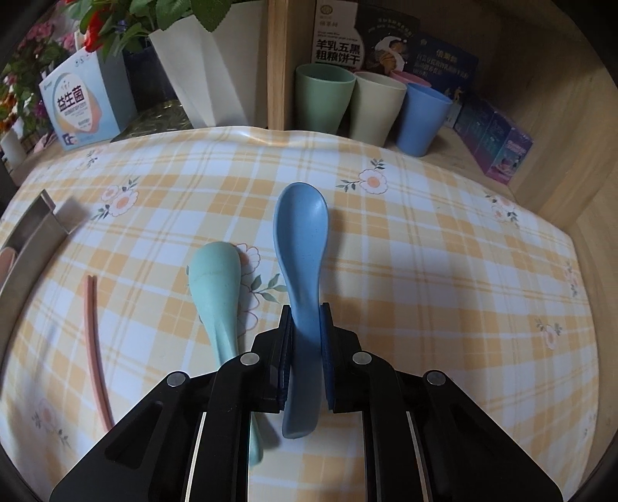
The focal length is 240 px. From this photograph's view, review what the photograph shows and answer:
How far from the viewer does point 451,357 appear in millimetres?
134

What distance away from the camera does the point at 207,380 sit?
2.88 inches

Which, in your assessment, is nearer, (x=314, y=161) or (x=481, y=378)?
(x=481, y=378)

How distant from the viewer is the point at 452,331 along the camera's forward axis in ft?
0.474

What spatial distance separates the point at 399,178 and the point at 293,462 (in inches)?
10.37

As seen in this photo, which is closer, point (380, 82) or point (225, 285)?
point (225, 285)

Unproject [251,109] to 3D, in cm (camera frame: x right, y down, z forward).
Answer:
(-6.7, -18.4, 25.3)

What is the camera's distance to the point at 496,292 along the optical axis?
16.6 centimetres

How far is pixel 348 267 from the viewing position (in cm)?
17.0

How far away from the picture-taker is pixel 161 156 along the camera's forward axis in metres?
0.232

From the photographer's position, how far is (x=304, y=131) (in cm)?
24.5

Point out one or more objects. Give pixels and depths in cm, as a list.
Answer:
- blue spoon (300,239): 14.1 cm
- mint spoon (216,282): 13.6 cm

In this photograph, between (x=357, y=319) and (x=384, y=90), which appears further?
(x=384, y=90)

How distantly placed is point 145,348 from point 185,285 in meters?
0.054

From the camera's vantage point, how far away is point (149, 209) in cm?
19.0

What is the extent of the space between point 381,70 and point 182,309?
0.450 metres

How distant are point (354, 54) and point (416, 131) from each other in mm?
182

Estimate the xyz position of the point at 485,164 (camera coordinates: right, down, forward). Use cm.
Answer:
(33.0, -16.8, 32.0)
